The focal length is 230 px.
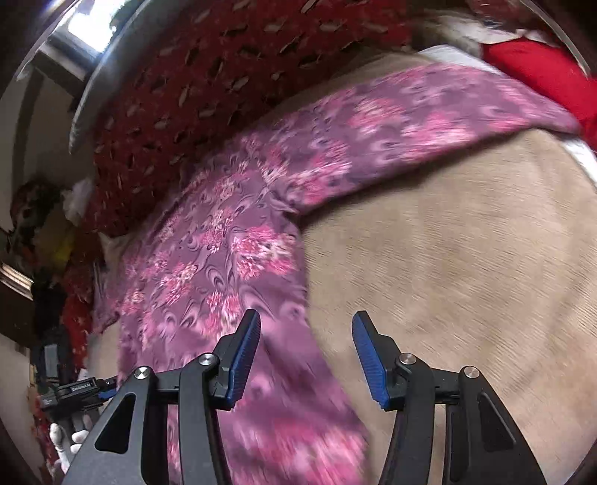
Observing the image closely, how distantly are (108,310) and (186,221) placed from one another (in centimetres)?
39.0

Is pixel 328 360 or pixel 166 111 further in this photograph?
pixel 166 111

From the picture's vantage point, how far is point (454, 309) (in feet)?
0.357

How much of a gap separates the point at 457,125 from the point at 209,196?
11.66 inches

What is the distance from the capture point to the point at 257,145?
27.2cm

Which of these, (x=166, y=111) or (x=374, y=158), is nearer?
(x=374, y=158)

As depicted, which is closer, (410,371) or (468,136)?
(410,371)

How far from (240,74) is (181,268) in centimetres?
35.1

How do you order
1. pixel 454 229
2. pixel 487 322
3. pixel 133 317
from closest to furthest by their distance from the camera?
1. pixel 487 322
2. pixel 454 229
3. pixel 133 317

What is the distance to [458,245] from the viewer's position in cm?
11.9

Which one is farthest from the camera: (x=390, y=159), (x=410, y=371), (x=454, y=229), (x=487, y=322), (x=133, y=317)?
(x=133, y=317)

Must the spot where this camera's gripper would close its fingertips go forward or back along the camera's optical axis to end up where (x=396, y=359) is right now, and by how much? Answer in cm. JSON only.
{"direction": "back", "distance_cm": 5.5}

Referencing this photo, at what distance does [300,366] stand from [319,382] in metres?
0.015

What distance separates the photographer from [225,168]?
294 millimetres

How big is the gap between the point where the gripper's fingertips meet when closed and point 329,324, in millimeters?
28

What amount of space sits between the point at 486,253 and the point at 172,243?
35.0cm

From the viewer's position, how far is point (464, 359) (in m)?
0.095

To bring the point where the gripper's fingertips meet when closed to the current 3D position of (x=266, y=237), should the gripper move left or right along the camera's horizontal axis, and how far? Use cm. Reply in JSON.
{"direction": "left", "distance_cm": 3.0}

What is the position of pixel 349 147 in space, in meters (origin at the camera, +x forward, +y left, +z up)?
(0.186, -0.043, 0.095)

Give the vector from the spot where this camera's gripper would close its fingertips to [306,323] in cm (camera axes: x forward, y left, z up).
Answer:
(2.1, -0.2, -1.0)

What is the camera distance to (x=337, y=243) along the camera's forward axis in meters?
0.168

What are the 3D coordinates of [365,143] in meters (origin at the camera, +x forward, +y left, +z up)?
(0.180, -0.056, 0.098)

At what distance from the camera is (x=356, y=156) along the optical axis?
178mm

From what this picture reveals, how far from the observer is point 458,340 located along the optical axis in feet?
0.331

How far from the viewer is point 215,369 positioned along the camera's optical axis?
0.072m

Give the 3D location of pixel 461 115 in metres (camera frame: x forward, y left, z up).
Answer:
(0.135, -0.138, 0.120)

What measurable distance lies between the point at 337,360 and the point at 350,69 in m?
0.391
